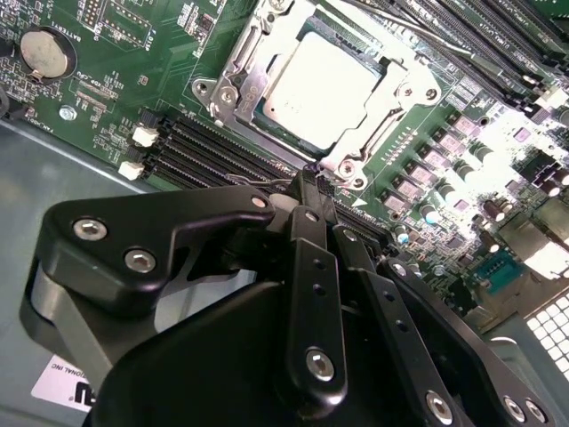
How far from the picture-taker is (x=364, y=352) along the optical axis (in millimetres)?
81

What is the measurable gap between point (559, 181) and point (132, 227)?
203 millimetres

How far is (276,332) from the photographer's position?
74 mm

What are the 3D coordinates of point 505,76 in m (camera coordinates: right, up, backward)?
(0.102, 0.062, -0.159)

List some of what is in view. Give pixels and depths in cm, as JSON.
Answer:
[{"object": "cover", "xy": [382, 124], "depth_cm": 16.9}, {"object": "green board", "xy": [161, 62], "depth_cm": 16.2}, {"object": "cpu", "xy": [320, 80], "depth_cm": 15.7}]

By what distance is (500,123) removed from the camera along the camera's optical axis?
0.17m

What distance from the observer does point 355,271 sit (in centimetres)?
10.2

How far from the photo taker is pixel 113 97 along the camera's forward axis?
171 mm

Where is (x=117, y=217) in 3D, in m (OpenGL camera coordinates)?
(-0.037, -0.001, -0.078)

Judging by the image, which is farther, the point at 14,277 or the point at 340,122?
the point at 14,277

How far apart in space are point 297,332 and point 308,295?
0.01 meters

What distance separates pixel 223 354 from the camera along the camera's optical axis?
0.215 ft

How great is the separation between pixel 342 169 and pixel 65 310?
142 mm

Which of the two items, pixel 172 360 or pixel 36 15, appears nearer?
pixel 172 360

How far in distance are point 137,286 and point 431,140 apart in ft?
0.53

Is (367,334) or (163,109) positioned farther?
(163,109)

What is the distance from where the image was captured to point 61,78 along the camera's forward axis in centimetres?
16.6

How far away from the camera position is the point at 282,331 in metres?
0.07
